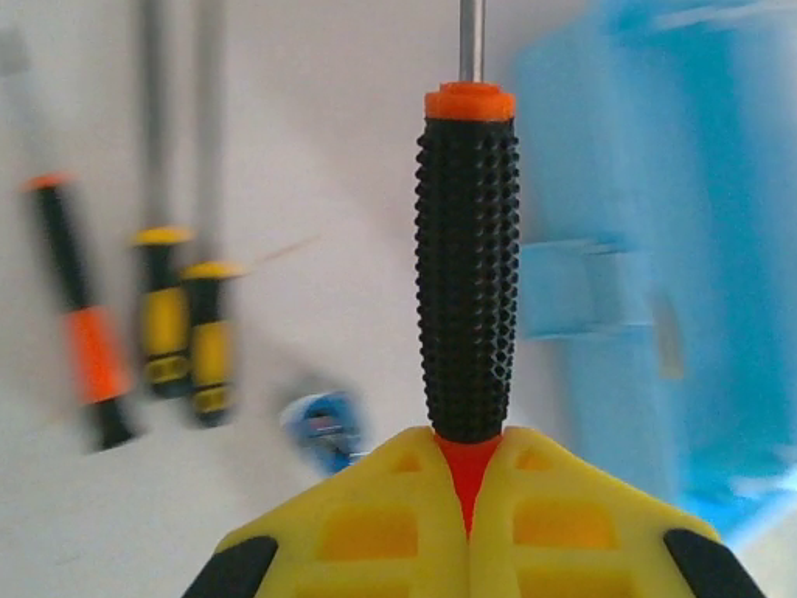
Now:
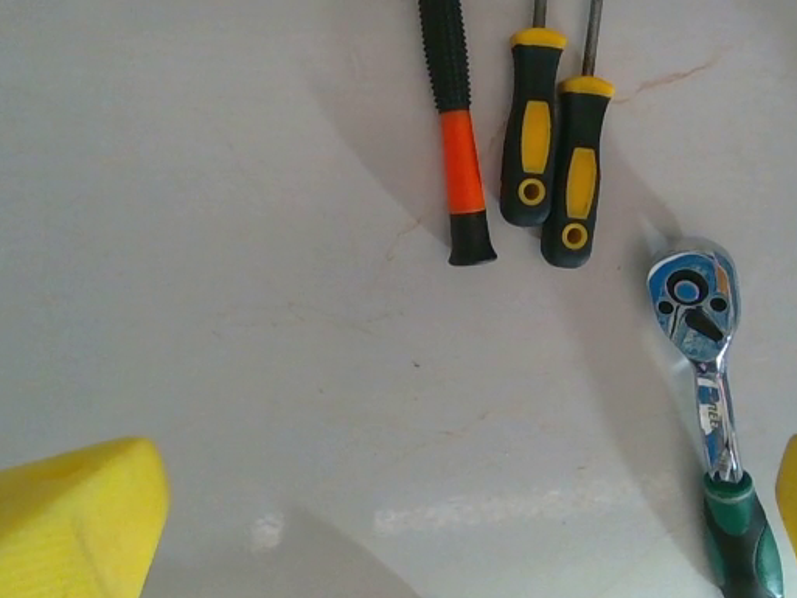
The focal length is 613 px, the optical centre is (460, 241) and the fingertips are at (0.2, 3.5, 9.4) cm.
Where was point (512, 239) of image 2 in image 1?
[158, 412]
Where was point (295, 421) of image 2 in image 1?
out of view
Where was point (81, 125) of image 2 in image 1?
out of view
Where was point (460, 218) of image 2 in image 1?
[99, 405]
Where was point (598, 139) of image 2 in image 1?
[228, 310]
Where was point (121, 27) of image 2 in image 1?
out of view
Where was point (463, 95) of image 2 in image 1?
[89, 296]
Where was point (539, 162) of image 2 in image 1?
[175, 340]
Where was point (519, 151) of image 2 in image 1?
[150, 336]
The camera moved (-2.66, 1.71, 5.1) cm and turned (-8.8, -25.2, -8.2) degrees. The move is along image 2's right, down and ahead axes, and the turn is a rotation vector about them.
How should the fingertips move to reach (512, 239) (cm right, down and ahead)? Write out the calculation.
Same point in image 1: (158, 412)
Lens distortion: small
Without the rotation = (158, 412) rotated by (8.8, 25.2, 8.2) degrees = (440, 280)
Parallax in x = 440 − 512 = -72 px
Pixels from centre = 440 − 460 = -20 px
Depth = (focal length × move right − pixels from centre × move ahead) ÷ parallax = (613 × (-2.66) − (-20) × 5.1) ÷ (-72) = (-1630.58 − (-102)) ÷ (-72) = -1528.58 ÷ (-72) = 21.2 cm
Right of the camera = (x − centre x) × depth ÷ focal length = (512 − 460) × 21.2 ÷ 613 = 1.8 cm
Down from the camera = (y − centre y) × depth ÷ focal length = (239 − 241) × 21.2 ÷ 613 = -0.1 cm
Offset = (right, down, depth) − fingertips = (1.8, -0.1, 21.2) − (0.2, 3.5, 9.4) = (1.6, -3.6, 11.8) cm
Between the fingers? no
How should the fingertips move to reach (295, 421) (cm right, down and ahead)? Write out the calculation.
Same point in image 1: out of view, so can't triangulate
Depth ≈ 20.6 cm
Right of the camera = (x − centre x) × depth ÷ focal length = (295 − 460) × 20.6 ÷ 613 = -5.5 cm
Down from the camera = (y − centre y) × depth ÷ focal length = (421 − 241) × 20.6 ÷ 613 = 6.0 cm
Offset = (right, down, depth) − fingertips = (-5.5, 6.0, 20.6) − (0.2, 3.5, 9.4) = (-5.7, 2.5, 11.2) cm
Between the fingers? no
